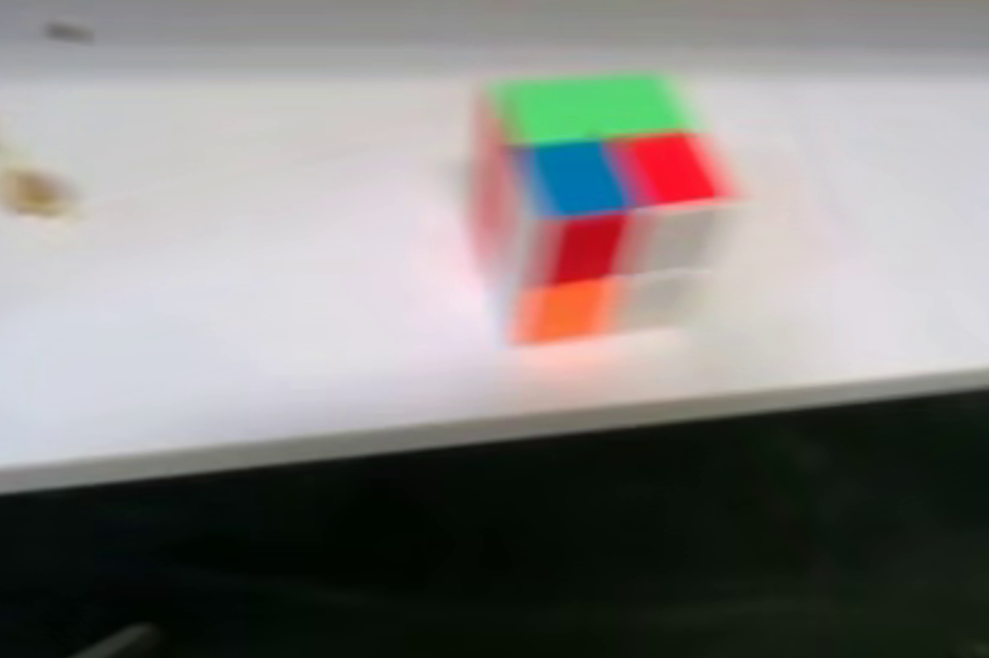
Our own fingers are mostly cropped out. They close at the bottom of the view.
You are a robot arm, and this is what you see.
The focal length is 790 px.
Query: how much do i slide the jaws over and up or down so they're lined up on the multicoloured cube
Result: Right by 0.8 centimetres / up by 3.1 centimetres.
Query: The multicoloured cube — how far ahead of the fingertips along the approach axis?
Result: 11.8 centimetres.
